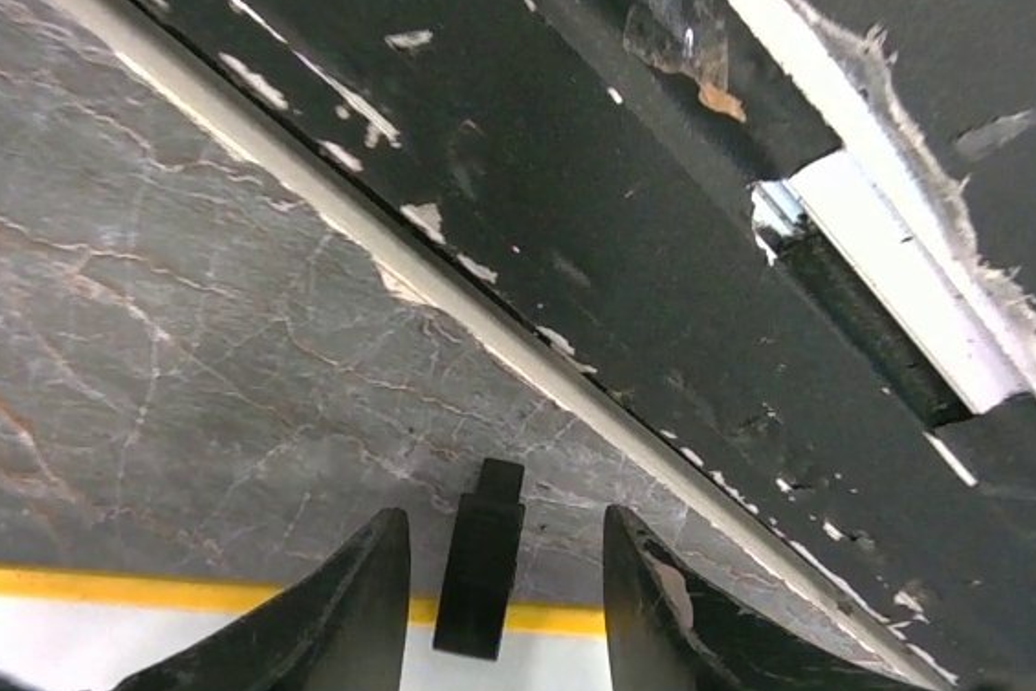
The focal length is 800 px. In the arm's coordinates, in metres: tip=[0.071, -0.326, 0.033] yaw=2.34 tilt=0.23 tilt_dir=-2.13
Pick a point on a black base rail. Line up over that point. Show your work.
Black base rail: at (681, 294)
Where the gripper would land: (505, 504)
Error right in the image ≈ 0.031 m
Error up in the image ≈ 0.037 m
Image right, in the arm's axes = (cos(yaw), sin(yaw)) = (cos(2.34), sin(2.34)) = (-0.696, 0.718)
Image up, in the arm's axes = (-sin(yaw), cos(yaw)) = (-0.718, -0.696)
Move = error right × image right + error up × image up = 0.031 × (-0.696, 0.718) + 0.037 × (-0.718, -0.696) = (-0.048, -0.003) m
Target = tip + move = (0.071, -0.326) + (-0.048, -0.003) = (0.023, -0.329) m
Distance to move = √((-0.048)² + (-0.003)²) = 0.048 m
Lined up before the move (within 0.02 m)? 0.048 ≥ 0.02, so no
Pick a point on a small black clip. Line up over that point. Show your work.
Small black clip: at (477, 589)
Where the gripper would land: (505, 504)
Error right in the image ≈ -0.005 m
Error up in the image ≈ -0.012 m
Image right, in the arm's axes = (cos(yaw), sin(yaw)) = (cos(2.34), sin(2.34)) = (-0.696, 0.718)
Image up, in the arm's axes = (-sin(yaw), cos(yaw)) = (-0.718, -0.696)
Move = error right × image right + error up × image up = -0.005 × (-0.696, 0.718) + (-0.012) × (-0.718, -0.696) = (0.012, 0.005) m
Target = tip + move = (0.071, -0.326) + (0.012, 0.005) = (0.083, -0.321) m
Distance to move = √(0.012² + 0.005²) = 0.013 m
Lined up before the move (within 0.02 m)? 0.013 < 0.02, so yes
